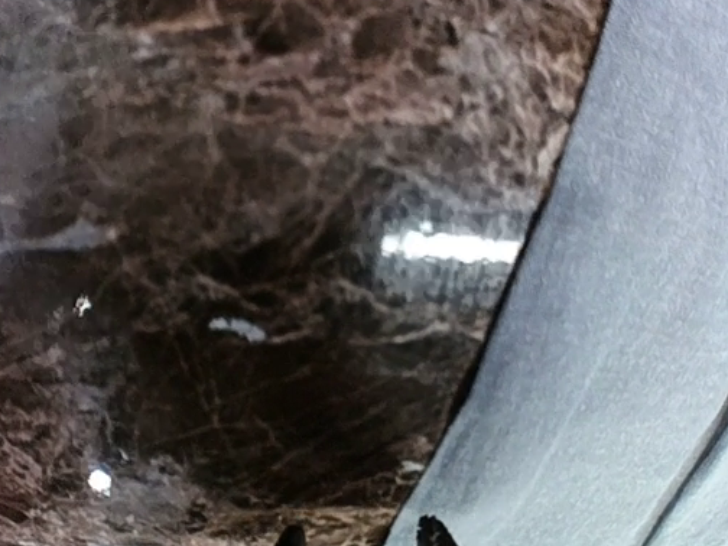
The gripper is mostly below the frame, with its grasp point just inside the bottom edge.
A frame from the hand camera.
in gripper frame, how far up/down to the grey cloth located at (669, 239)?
It's 6.1 centimeters up in the gripper's frame.
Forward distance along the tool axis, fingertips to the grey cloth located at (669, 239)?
1.5 centimeters forward.
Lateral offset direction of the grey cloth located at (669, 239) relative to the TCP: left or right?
Right, that's it.
